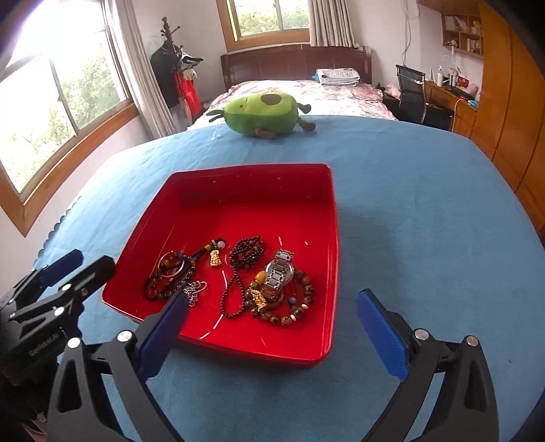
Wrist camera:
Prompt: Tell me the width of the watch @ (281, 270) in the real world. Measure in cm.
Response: ~3.0 cm.

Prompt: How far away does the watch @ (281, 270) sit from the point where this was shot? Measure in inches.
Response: ~8.8 in.

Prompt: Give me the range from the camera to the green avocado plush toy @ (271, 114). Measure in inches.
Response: ~16.4 in.

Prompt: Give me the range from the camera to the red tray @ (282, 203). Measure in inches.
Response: ~12.4 in.

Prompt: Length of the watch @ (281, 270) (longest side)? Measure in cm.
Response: ~5.5 cm.

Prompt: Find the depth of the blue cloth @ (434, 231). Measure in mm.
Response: ~242 mm.

